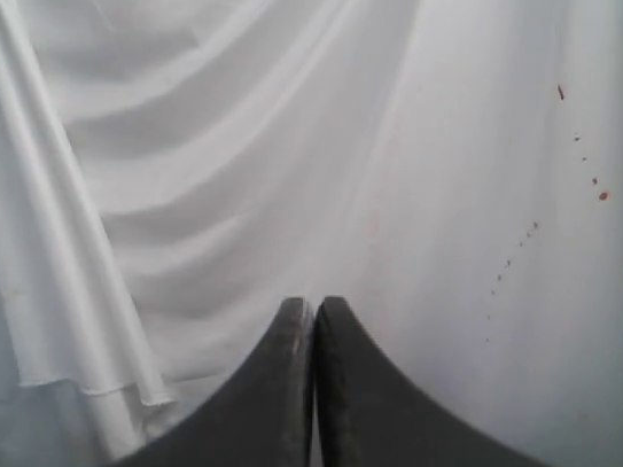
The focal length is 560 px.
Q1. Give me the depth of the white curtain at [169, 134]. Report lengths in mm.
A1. Looking through the camera, the white curtain at [169, 134] is about 896 millimeters away.

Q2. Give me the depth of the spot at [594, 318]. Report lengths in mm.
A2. Looking through the camera, the spot at [594, 318] is about 678 millimeters away.

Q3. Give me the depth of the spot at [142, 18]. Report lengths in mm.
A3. Looking through the camera, the spot at [142, 18] is about 849 millimeters away.

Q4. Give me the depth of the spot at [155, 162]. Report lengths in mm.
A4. Looking through the camera, the spot at [155, 162] is about 918 millimeters away.

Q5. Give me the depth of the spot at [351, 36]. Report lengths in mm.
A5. Looking through the camera, the spot at [351, 36] is about 731 millimeters away.

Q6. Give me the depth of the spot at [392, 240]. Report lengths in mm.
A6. Looking through the camera, the spot at [392, 240] is about 761 millimeters away.

